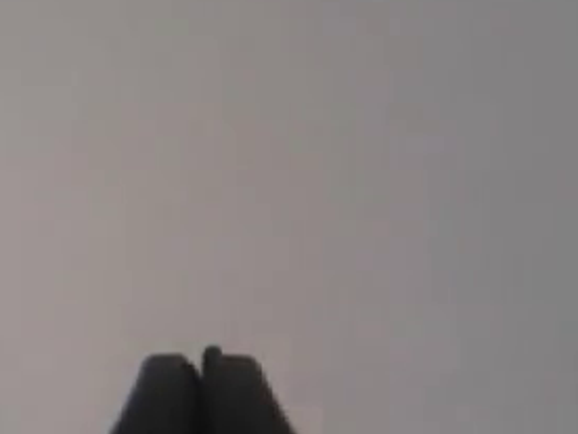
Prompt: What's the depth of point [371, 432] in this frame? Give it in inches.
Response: 8.5 in, roughly.

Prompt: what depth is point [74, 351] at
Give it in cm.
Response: Around 22.1 cm.

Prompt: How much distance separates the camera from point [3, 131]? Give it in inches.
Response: The camera is 8.6 in from point [3, 131].

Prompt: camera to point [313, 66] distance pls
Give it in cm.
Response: 21.1 cm.

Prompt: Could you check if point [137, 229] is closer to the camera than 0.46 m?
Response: yes

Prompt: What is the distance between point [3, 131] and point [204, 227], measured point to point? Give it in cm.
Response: Straight line: 4.9 cm.

